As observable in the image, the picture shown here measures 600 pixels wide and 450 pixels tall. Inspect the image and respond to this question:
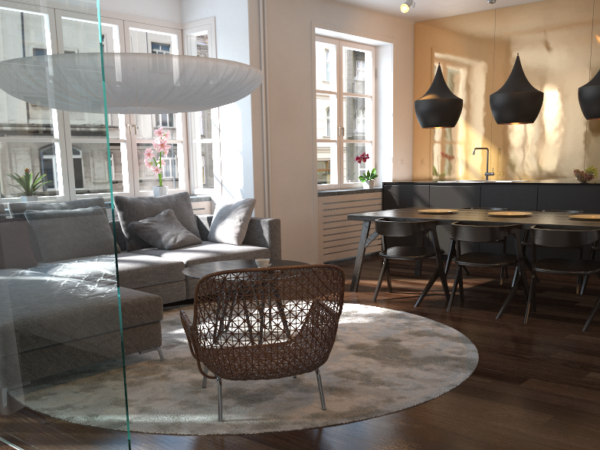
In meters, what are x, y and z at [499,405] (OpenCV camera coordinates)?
(0.94, 0.85, 3.11)

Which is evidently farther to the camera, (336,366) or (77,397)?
(336,366)

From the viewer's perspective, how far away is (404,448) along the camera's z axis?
266cm

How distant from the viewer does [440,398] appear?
3225 millimetres

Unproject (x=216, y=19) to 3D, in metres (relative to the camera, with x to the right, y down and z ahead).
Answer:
(-0.80, -1.96, 6.74)

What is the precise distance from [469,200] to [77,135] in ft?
19.2

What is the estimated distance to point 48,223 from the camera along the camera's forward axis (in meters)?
2.37

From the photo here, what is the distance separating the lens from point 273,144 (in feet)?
22.2

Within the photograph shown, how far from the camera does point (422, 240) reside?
6.67 metres

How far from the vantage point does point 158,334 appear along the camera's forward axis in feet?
12.7

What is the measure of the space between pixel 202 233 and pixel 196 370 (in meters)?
2.96

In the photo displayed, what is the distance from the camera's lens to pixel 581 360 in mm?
3792

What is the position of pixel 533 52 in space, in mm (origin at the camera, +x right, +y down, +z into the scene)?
(2549, -1871, 7595)

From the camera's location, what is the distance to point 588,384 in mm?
3384

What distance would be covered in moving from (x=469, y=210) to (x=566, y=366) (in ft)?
8.92

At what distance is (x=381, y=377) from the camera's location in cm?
354

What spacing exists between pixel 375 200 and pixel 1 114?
19.5ft

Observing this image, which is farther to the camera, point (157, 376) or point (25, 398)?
point (157, 376)

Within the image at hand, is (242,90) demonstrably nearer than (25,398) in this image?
No

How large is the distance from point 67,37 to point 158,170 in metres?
4.55

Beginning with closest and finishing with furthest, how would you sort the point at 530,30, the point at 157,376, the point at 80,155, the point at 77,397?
the point at 80,155, the point at 77,397, the point at 157,376, the point at 530,30

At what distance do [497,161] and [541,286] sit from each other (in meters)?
2.29

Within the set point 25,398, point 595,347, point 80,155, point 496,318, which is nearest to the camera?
point 80,155
